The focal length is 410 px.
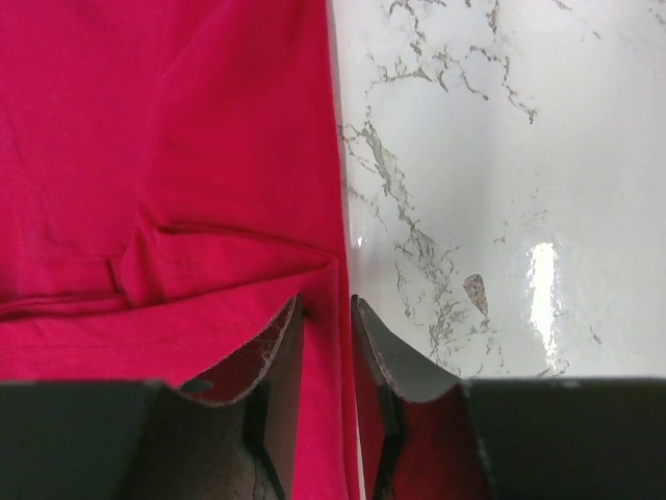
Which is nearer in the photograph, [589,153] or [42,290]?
[589,153]

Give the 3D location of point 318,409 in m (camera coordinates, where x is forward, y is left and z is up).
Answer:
(0.169, 0.005, -0.066)

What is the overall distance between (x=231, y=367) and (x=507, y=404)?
6.5 cm

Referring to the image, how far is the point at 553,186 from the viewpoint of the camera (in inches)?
5.24

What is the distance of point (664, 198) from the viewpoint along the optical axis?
0.406 feet

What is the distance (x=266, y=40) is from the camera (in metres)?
0.147

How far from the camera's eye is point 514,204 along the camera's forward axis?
0.453 feet

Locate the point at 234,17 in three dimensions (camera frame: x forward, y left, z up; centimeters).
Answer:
(14.3, 3.4, 8.3)

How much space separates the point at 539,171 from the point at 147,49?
15.9 centimetres

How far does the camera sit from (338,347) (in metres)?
0.161

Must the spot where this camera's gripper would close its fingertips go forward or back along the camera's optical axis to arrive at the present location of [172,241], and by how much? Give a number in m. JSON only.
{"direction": "forward", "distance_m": 0.020}

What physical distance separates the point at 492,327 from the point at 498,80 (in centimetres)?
8.5

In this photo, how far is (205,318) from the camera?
0.575 ft

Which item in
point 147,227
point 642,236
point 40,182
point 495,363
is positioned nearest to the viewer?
point 642,236

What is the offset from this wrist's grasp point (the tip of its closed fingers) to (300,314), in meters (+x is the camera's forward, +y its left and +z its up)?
(-0.015, 0.008, 0.000)

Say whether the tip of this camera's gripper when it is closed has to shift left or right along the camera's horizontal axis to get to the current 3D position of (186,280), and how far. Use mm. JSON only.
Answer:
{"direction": "left", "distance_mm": 60}

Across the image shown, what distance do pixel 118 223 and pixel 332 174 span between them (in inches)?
4.13

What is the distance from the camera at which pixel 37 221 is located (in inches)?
7.79

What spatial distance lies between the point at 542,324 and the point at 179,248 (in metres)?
0.143

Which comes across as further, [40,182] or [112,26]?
[40,182]

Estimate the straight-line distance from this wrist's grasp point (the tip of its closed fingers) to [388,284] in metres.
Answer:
0.027

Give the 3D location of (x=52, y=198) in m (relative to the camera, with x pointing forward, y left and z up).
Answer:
(0.194, 0.134, 0.025)

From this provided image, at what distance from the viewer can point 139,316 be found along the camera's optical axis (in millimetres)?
185

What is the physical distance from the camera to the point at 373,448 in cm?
8.1

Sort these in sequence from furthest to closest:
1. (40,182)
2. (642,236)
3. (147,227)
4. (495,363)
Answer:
1. (40,182)
2. (147,227)
3. (495,363)
4. (642,236)

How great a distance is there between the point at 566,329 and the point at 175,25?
0.183m

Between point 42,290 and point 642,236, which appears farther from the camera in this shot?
point 42,290
